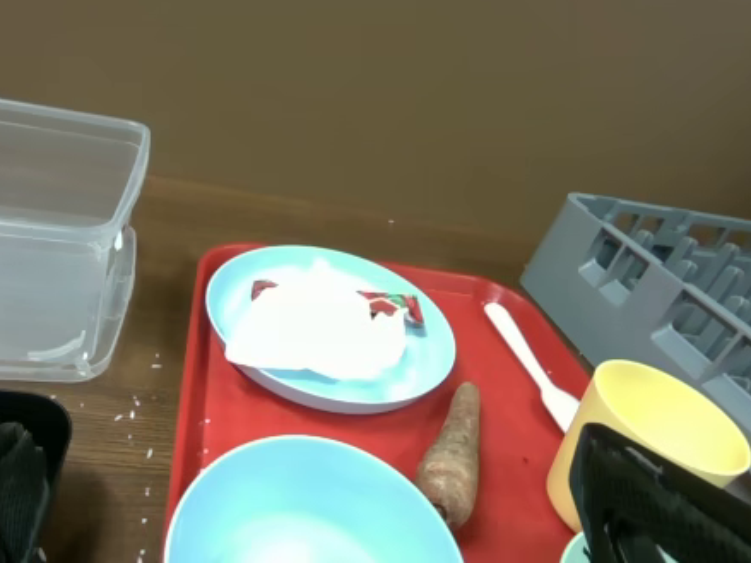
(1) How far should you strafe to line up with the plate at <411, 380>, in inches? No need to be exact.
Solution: right 3
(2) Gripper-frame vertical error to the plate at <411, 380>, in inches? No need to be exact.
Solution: down 7
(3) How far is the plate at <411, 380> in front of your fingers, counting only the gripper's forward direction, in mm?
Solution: 236
